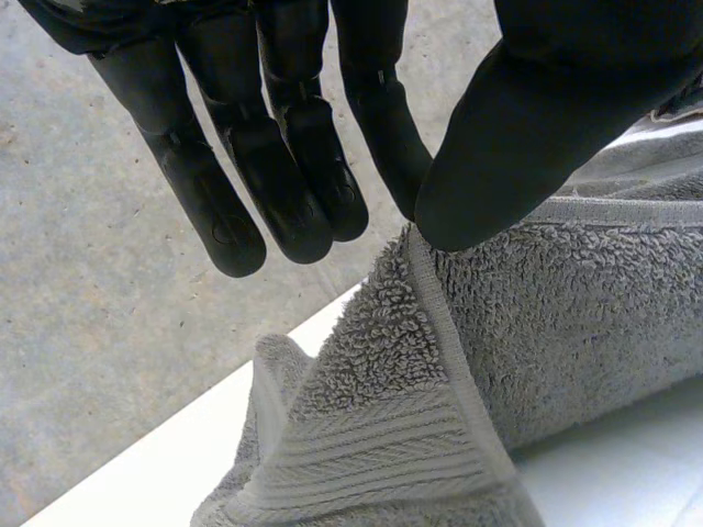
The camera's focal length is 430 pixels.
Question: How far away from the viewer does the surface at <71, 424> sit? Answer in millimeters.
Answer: I'd say 551mm.

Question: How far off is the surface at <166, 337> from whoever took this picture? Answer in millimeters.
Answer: 592mm or so.

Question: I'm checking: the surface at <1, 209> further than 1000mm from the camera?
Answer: No.

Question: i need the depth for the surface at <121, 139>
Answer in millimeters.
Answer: Its depth is about 568mm.

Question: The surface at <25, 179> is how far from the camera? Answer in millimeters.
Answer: Around 529mm.

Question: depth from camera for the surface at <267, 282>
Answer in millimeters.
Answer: That's 645mm.

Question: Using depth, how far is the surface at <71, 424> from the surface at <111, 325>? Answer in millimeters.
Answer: Around 134mm, point to point.

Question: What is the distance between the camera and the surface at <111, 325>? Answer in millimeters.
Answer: 567mm, roughly.

